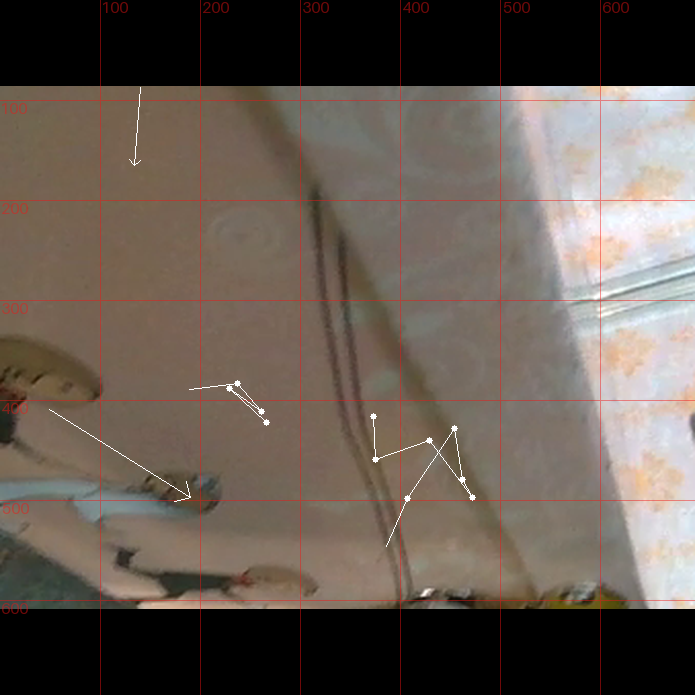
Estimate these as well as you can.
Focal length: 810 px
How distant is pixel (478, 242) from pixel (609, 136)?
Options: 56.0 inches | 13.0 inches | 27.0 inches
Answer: 27.0 inches
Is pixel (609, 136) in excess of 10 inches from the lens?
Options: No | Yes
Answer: Yes
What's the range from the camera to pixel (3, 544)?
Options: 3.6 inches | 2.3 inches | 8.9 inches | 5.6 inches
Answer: 5.6 inches
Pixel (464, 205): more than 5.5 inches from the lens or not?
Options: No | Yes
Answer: No
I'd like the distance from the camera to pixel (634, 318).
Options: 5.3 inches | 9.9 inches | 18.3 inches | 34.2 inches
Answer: 34.2 inches
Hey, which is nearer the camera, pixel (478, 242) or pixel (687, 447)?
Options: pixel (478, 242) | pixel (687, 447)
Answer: pixel (478, 242)
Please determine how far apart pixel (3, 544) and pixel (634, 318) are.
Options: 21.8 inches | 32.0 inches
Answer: 32.0 inches
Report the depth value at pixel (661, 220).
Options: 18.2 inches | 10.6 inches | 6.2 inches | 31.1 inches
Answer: 31.1 inches
